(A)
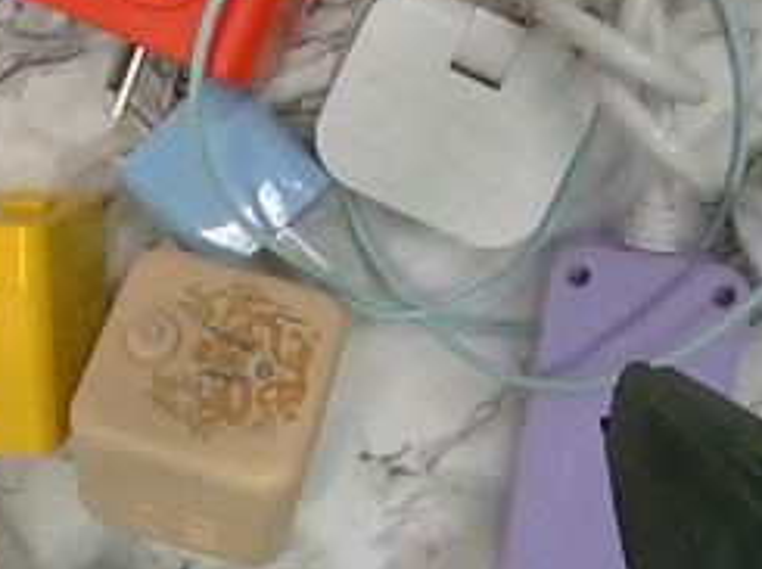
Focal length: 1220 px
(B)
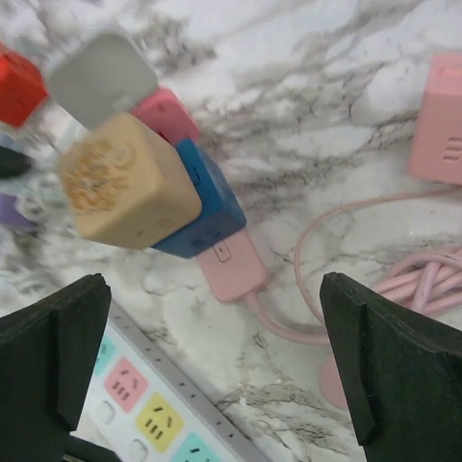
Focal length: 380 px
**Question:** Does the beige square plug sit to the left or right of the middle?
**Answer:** left

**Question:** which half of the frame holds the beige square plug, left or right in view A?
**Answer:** left

